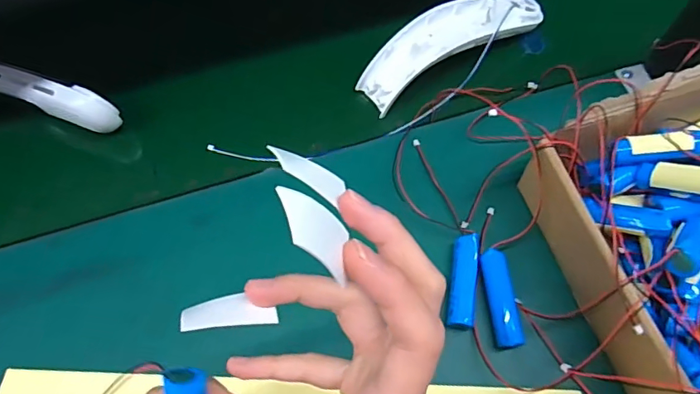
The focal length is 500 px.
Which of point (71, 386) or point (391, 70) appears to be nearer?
point (71, 386)

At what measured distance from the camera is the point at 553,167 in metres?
0.34

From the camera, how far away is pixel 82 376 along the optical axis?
375mm

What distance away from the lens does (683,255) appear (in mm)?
294

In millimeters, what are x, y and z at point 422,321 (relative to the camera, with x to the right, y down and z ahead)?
(24, 41, 165)

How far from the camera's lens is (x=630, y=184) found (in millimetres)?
372

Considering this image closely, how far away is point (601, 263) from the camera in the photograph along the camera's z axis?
31.2 centimetres

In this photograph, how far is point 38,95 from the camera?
0.42 meters

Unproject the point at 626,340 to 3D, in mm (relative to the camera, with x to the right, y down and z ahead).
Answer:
(181, 94, 329)

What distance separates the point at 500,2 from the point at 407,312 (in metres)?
0.41

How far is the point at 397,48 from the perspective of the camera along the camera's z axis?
0.45m

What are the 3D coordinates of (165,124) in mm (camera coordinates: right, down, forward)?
(-185, -72, 495)

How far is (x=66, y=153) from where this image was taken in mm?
461

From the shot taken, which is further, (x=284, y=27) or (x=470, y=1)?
(x=284, y=27)

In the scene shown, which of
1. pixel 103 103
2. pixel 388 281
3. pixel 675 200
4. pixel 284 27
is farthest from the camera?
pixel 284 27

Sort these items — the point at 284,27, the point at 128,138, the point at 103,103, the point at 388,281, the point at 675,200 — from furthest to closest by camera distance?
the point at 284,27 → the point at 128,138 → the point at 103,103 → the point at 675,200 → the point at 388,281

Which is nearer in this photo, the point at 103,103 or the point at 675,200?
the point at 675,200

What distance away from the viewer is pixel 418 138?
0.43m

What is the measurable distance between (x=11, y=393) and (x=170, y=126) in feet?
0.87

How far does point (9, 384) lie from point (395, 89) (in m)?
0.38

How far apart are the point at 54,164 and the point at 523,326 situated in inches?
16.91

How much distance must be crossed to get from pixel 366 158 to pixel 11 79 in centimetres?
32.1
